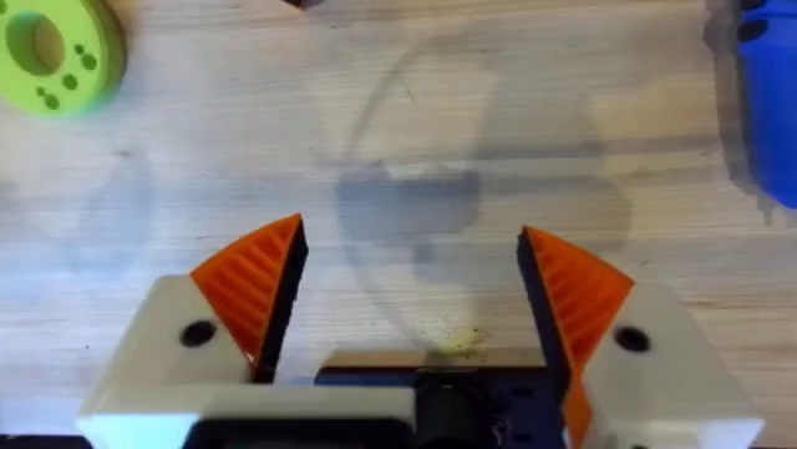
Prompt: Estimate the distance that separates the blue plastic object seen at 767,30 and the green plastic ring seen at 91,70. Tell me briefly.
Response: Best guess: 38.6 cm.

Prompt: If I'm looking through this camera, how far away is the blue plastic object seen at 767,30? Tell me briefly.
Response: 23.5 cm, roughly.

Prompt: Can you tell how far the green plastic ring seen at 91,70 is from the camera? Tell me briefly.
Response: The green plastic ring seen at 91,70 sits about 28.4 cm away.

